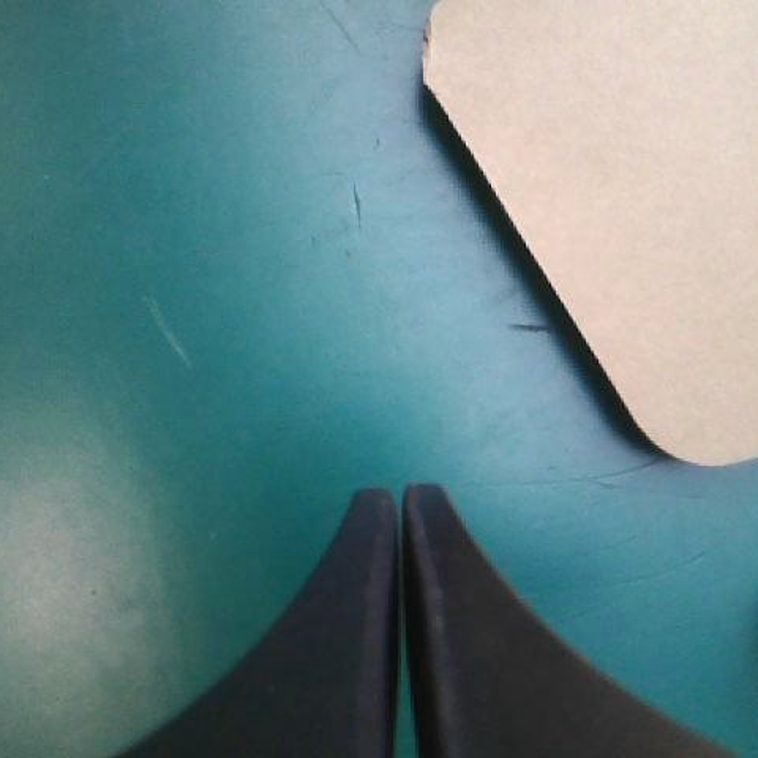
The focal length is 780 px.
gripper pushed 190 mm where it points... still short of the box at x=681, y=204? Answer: nope
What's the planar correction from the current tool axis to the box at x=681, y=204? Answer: It's 68 mm right and 36 mm up in the gripper's frame.
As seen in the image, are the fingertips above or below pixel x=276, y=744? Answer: The fingertips appear above pixel x=276, y=744 in the image.
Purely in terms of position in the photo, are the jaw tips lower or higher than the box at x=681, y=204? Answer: The jaw tips are lower in the photo.
